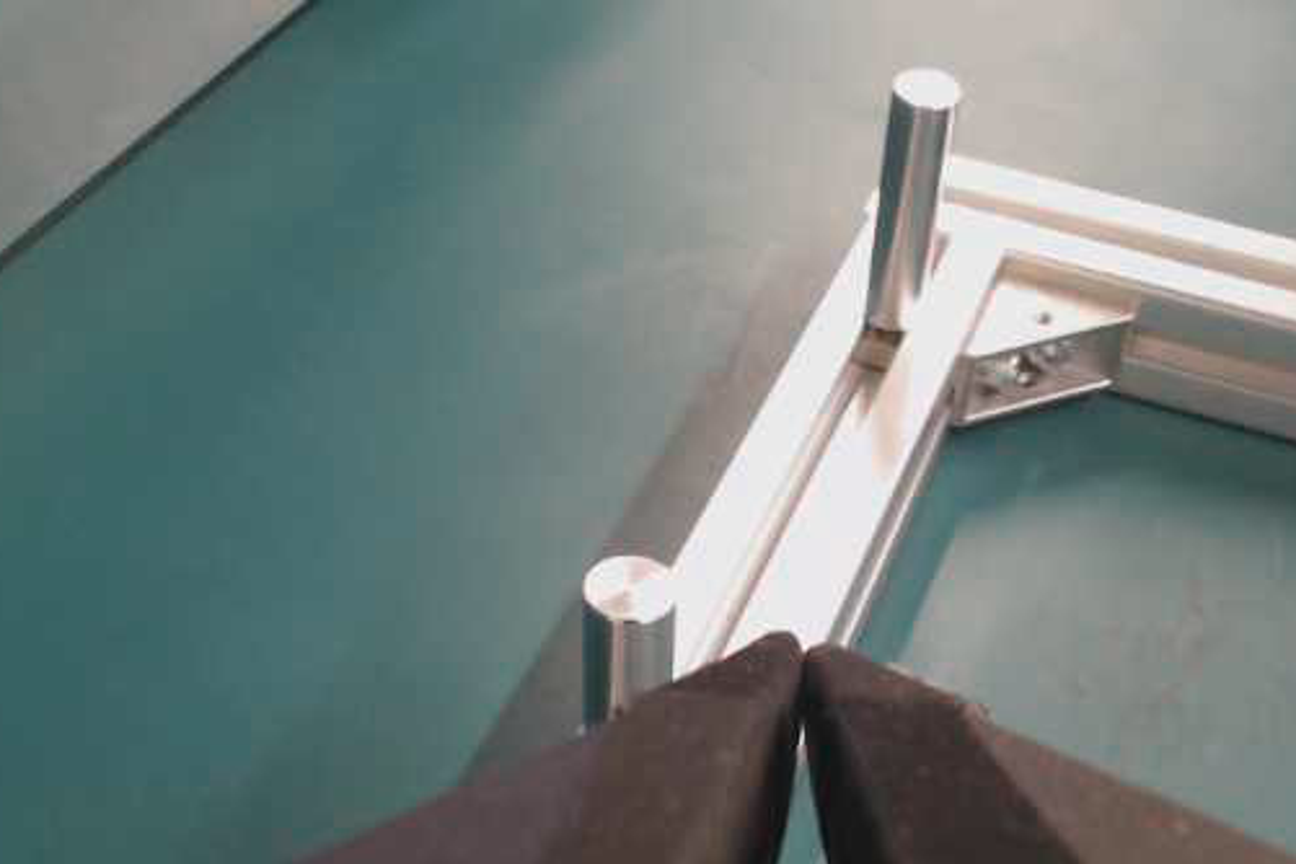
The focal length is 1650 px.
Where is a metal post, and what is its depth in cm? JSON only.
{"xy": [924, 91], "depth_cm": 30.6}
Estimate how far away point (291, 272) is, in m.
0.39
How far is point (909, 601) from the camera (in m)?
0.33
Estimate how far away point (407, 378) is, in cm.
36.6
